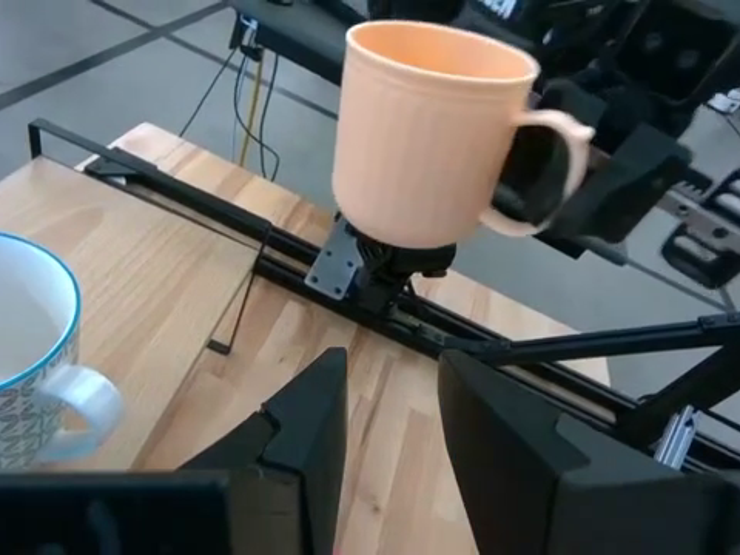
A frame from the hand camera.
depth of the small orange mug seen at column 430, row 131
No need to be exact. 21 centimetres.
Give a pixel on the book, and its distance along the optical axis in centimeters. I can't spot any book.
